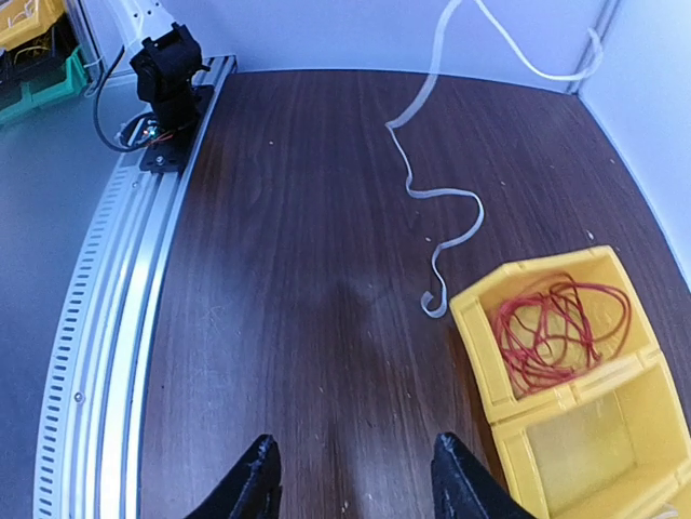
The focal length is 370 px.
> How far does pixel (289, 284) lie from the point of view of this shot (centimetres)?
36.3 centimetres or so.
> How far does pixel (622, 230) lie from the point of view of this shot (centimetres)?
42.9 centimetres or so.
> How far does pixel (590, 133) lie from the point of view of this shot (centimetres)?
55.0 centimetres or so.
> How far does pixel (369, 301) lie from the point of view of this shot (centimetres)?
35.7 centimetres or so.
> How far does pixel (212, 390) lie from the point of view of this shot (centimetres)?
30.1 centimetres or so.
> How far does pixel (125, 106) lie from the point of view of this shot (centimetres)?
51.7 centimetres or so.
